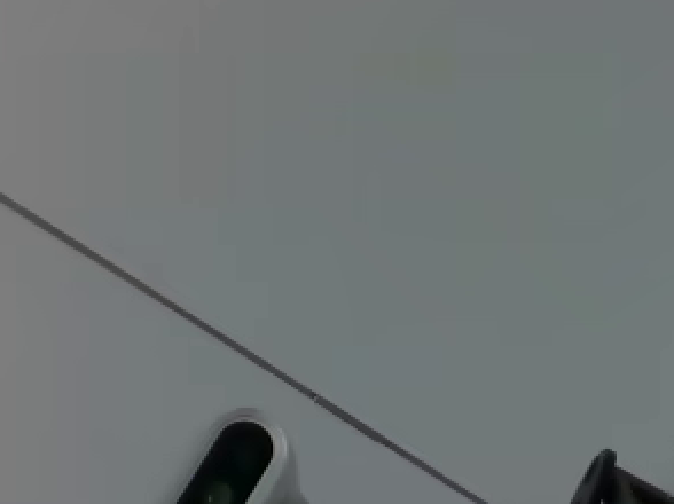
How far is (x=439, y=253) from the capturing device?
2.432 feet

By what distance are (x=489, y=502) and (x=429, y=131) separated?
8.30 inches

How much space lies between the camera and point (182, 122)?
0.720 m

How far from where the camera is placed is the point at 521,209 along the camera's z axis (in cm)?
74.1

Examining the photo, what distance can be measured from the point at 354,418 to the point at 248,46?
0.205 meters

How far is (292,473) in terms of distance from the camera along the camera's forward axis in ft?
1.133

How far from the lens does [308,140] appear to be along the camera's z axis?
0.727 m

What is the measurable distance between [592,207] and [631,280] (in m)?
0.047

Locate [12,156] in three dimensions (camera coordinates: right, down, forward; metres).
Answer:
(-0.160, -0.047, 0.717)

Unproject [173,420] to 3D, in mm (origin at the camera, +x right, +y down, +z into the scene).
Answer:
(-86, 89, 744)

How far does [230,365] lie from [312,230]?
0.277 feet

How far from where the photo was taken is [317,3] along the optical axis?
716 mm

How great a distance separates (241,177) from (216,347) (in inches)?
3.57

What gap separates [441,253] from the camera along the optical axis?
0.741m

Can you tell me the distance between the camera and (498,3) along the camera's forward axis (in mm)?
724

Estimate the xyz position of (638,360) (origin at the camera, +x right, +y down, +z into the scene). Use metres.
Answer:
(0.167, 0.060, 0.759)

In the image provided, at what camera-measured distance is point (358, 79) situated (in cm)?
72.4

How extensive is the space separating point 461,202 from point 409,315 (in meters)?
0.067
